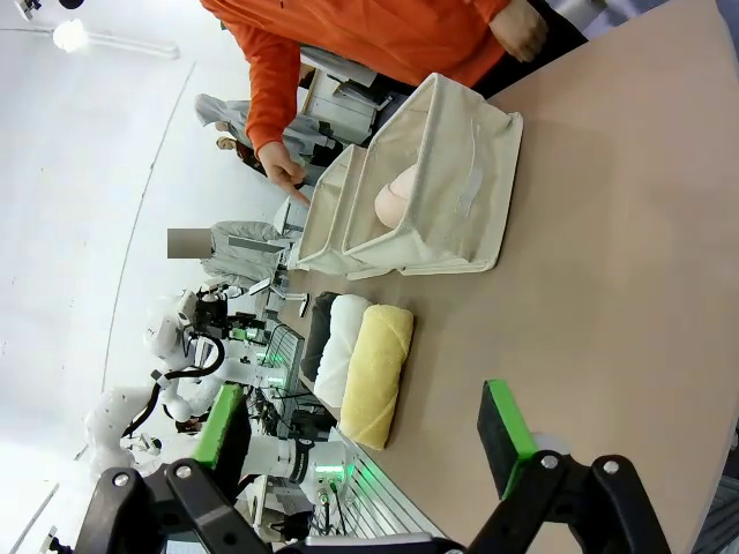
In the real world, how wide is the yellow towel?
About 76mm.

The yellow towel — real length?
Somewhere around 211mm.

How far from the camera would you say the yellow towel is?
Roughly 612mm from the viewpoint.

